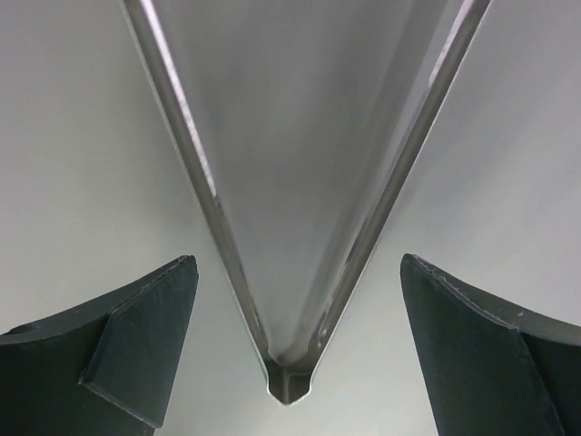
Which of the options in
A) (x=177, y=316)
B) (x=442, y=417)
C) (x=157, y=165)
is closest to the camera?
(x=442, y=417)

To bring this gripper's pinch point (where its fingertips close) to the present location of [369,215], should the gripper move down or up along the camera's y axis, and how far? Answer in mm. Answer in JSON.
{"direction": "up", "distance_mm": 20}

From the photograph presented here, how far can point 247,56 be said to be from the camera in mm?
133

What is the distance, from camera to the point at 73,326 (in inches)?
2.96

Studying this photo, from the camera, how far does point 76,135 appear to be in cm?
14.8

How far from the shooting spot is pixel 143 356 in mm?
100

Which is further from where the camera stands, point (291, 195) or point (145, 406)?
point (291, 195)

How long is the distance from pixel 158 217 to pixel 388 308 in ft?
0.403

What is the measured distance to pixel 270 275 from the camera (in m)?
0.177

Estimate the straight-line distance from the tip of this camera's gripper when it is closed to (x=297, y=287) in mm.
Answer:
34

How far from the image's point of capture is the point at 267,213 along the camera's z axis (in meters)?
0.162

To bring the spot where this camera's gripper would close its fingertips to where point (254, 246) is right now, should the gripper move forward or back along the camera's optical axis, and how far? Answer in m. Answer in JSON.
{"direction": "forward", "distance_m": 0.020}

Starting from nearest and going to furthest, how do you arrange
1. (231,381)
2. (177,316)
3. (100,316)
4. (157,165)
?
(100,316)
(177,316)
(157,165)
(231,381)

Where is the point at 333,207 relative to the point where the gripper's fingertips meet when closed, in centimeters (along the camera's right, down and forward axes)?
(1.6, -2.4, 1.0)

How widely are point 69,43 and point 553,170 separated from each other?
0.201 metres

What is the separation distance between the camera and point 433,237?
164 millimetres

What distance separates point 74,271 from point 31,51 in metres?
0.102

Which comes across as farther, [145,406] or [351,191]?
[351,191]

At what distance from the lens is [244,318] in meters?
0.189

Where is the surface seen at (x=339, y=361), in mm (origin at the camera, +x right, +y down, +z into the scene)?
(26, 81, 201)

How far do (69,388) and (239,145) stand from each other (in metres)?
0.104

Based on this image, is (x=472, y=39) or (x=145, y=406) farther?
(x=472, y=39)

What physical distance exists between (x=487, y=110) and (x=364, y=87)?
50 millimetres

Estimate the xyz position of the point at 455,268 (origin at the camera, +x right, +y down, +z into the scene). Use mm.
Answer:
(78, 24, 171)

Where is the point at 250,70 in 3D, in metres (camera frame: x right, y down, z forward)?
(-0.017, -0.057, 0.135)

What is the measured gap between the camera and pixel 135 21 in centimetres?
12.9
